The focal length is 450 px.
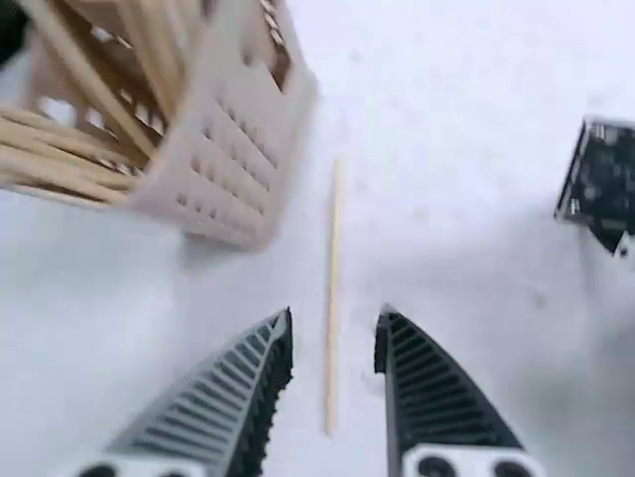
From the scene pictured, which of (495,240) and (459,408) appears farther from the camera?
(495,240)

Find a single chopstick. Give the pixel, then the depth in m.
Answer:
[334, 247], 0.284 m

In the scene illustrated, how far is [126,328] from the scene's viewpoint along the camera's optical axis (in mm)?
306

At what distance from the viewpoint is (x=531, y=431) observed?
25.6cm

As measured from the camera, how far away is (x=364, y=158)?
28.7 cm

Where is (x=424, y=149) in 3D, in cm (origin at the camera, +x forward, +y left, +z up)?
(28.1, -6.7, 5.7)

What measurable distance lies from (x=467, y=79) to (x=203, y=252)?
7.97 inches

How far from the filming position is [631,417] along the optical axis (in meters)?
0.247

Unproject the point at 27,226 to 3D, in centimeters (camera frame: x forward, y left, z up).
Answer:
(32.9, 21.1, 1.0)

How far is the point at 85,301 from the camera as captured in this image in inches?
12.34

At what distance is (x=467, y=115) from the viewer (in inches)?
10.97

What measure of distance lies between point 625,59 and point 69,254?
38.1 centimetres

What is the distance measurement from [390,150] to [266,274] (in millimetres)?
112

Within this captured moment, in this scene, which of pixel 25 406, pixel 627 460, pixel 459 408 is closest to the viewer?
pixel 459 408

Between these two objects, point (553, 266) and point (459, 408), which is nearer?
point (459, 408)

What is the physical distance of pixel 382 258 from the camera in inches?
10.93

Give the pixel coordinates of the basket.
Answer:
(223,169)

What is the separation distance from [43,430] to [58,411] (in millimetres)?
18

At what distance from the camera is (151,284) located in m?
0.305
